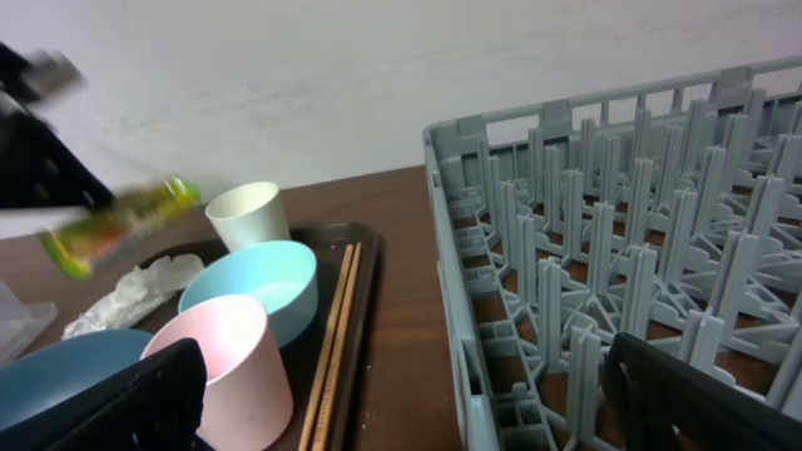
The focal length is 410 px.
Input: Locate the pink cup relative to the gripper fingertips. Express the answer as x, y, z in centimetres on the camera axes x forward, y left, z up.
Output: [12.9, 8.2, -6.0]
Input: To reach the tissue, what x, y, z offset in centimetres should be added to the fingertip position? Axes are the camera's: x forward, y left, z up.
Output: [32.3, 25.7, -3.0]
